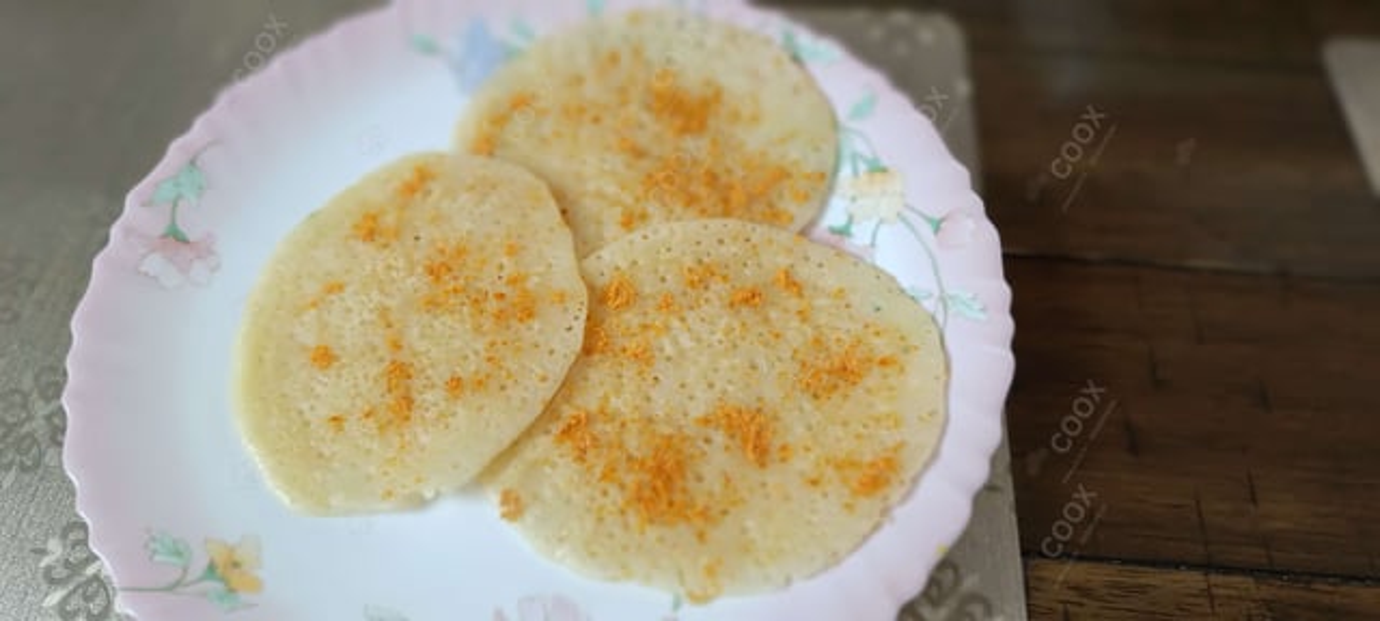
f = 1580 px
Q1. Set the gripper width for the round pancake at x=727, y=415: how wide is it?
A1. ~12.3 cm

Q2. Say the depth of the round pancake at x=727, y=415.
A2. ~41.6 cm

